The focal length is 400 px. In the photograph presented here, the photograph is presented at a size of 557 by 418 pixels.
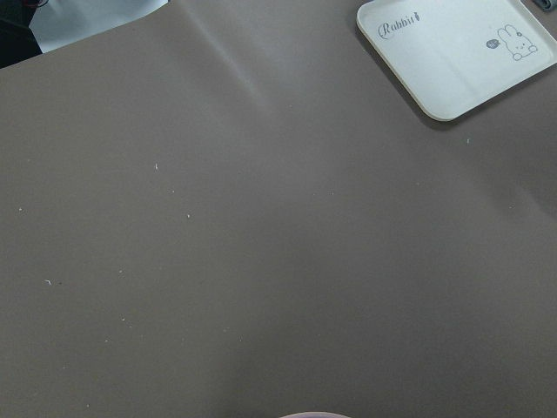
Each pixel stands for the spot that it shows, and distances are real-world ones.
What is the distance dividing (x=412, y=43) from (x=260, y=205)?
1.181ft

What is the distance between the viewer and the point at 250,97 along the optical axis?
0.528 metres

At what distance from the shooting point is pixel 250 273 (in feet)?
1.478

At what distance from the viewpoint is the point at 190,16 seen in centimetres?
55.5

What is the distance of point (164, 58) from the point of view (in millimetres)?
525

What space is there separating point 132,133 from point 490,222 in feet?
1.529

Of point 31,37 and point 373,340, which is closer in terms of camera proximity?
point 373,340

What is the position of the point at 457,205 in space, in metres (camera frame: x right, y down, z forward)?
(0.234, -0.008, 0.531)

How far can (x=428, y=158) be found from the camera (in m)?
0.547

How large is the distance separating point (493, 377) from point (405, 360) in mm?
107

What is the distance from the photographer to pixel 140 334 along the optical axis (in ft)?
1.342

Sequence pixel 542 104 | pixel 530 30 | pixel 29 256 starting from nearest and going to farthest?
pixel 29 256 < pixel 542 104 < pixel 530 30

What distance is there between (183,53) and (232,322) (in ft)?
1.150

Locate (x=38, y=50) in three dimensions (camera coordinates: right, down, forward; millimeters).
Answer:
(-306, -204, 513)

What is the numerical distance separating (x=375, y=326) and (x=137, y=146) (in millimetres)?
344

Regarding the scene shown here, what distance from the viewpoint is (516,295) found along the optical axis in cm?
50.1

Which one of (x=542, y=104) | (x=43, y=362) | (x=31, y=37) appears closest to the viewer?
(x=43, y=362)

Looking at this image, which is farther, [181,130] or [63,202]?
[181,130]

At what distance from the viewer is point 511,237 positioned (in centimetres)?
52.9

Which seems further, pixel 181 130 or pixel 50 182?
pixel 181 130

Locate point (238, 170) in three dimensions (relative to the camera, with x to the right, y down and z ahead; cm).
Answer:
(-4.9, -5.0, 49.1)

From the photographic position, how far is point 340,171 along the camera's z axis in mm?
516

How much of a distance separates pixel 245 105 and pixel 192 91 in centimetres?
6.9
